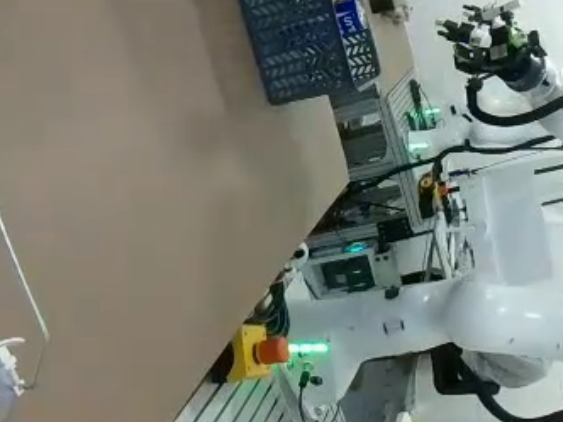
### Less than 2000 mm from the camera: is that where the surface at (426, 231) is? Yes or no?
no

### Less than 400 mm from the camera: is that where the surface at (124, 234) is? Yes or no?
no

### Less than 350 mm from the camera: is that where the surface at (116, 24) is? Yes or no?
no

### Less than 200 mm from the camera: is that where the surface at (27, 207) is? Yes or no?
no

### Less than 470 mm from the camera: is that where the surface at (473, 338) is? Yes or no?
no

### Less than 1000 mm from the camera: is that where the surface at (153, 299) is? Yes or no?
yes

